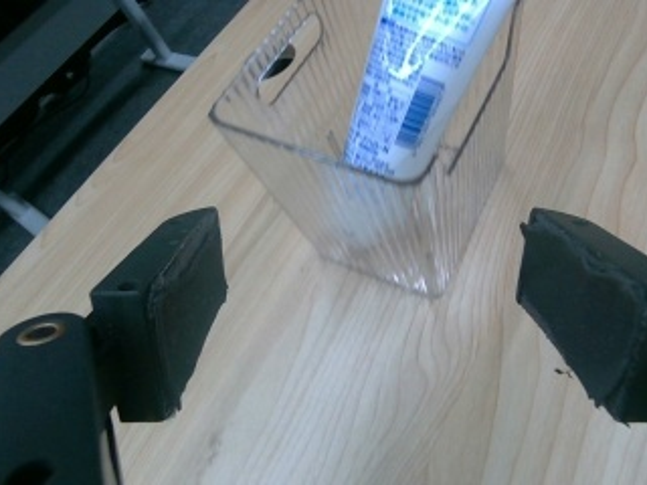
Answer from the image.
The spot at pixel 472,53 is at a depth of 7.0 inches.
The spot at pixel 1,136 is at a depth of 61.0 inches.
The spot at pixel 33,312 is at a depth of 12.3 inches.
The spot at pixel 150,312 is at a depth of 2.8 inches.
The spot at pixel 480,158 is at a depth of 7.7 inches.
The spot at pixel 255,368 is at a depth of 9.4 inches.
